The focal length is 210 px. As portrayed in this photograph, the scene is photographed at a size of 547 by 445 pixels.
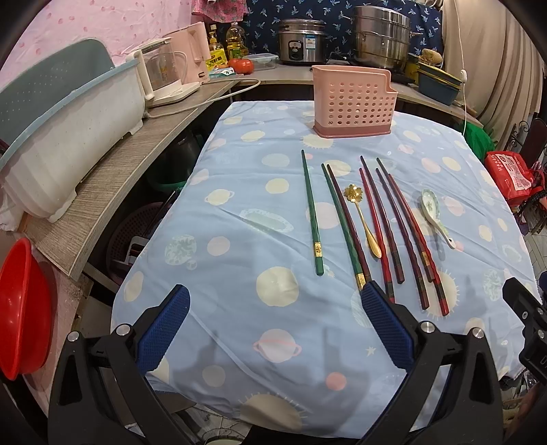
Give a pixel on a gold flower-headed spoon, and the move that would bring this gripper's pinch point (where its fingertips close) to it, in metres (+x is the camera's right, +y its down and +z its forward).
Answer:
(362, 216), offset (0.121, -0.043, 0.137)

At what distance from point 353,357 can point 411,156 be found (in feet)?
1.262

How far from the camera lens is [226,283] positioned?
0.734 feet

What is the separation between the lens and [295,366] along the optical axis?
163 millimetres

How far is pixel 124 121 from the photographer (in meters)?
0.339

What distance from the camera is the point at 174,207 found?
319 millimetres

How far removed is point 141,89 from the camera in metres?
0.351

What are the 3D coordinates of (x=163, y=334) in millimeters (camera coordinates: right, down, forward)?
(-49, 50, 75)

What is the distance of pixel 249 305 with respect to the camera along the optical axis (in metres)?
0.207

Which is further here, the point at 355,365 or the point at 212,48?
the point at 212,48

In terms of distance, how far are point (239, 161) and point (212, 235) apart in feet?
0.541

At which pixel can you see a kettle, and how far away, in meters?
(168, 75), 0.457 meters

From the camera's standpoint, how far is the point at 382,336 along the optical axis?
8.0 cm

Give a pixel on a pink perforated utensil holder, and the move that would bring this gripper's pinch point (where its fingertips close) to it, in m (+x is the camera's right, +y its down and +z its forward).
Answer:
(354,101), offset (0.158, -0.270, 0.211)

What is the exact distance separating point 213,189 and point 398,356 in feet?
1.051

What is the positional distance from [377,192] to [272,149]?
208 millimetres

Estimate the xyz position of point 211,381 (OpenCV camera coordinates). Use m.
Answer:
(-0.060, 0.156, 0.155)

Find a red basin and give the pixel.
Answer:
(21, 305)

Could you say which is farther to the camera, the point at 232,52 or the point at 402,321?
the point at 232,52

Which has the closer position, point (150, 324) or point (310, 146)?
point (150, 324)

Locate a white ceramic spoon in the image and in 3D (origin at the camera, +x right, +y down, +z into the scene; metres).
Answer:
[434, 212], at (0.247, -0.014, 0.253)

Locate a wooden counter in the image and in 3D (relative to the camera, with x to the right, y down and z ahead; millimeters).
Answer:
(113, 171), at (-295, -93, 296)

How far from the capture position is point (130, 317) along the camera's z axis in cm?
20.4
